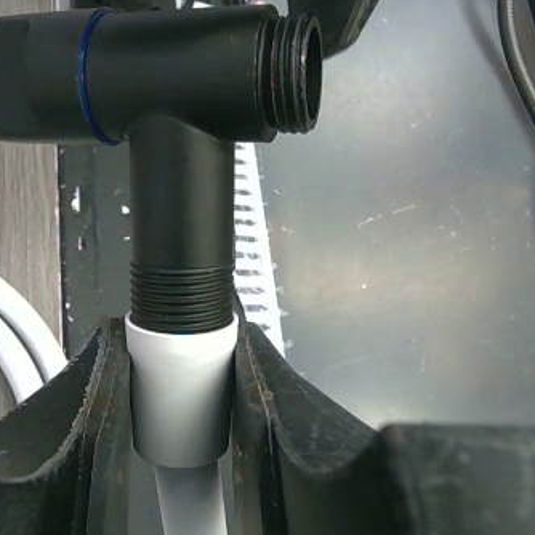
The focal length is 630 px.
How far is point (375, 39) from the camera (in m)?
0.496
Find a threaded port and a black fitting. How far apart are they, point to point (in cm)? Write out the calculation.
Threaded port: pixel (292, 40), depth: about 10.4 cm
Black fitting: pixel (71, 77), depth: about 11.0 cm
Offset across the image: about 3.8 cm
Depth offset = 11.0 - 10.4 = 0.6 cm
Distance = sqrt(offset across the image^2 + depth offset^2) = sqrt(3.8^2 + 0.6^2) = 3.8 cm
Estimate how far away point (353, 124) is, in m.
0.454
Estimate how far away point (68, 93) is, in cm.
11.1
